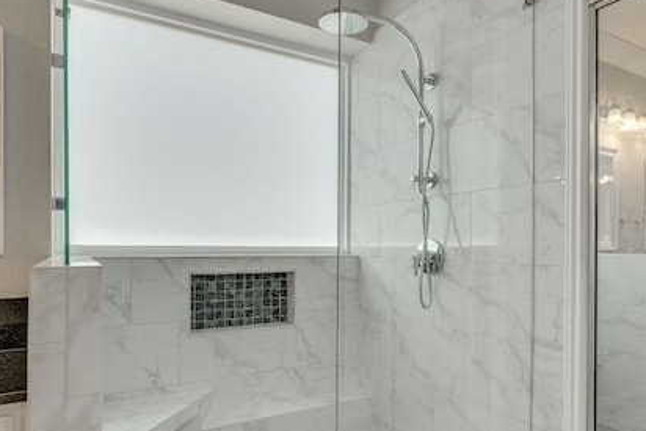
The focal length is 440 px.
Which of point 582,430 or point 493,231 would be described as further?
point 493,231

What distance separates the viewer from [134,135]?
2419 mm

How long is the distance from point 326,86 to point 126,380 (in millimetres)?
2172

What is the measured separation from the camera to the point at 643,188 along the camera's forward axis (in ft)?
5.07

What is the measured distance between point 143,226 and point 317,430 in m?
1.49

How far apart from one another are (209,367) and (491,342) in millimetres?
1507

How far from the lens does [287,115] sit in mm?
2918

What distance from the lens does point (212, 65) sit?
2.67m

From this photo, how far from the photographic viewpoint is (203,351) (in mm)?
2404

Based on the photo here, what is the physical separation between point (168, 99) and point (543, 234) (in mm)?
2032

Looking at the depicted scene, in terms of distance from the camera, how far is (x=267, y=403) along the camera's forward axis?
245 cm

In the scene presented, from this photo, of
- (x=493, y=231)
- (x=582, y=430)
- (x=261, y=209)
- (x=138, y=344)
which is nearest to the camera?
(x=582, y=430)

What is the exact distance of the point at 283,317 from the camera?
273 centimetres

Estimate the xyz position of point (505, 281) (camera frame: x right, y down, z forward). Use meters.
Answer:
(0.75, 0.27, 1.79)

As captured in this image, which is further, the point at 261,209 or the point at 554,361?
the point at 261,209

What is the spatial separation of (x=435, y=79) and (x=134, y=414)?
2037 mm

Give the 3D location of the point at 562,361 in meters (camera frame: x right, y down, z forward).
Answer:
(0.87, 0.53, 1.56)

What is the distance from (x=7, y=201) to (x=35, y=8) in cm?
77

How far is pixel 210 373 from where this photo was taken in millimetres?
2404

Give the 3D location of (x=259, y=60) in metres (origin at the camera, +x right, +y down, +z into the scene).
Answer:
(-0.40, -0.96, 2.83)

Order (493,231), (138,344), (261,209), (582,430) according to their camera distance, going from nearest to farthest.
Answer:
(582,430), (493,231), (138,344), (261,209)

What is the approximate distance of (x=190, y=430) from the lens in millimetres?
2070

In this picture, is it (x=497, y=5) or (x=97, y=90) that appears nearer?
(x=497, y=5)
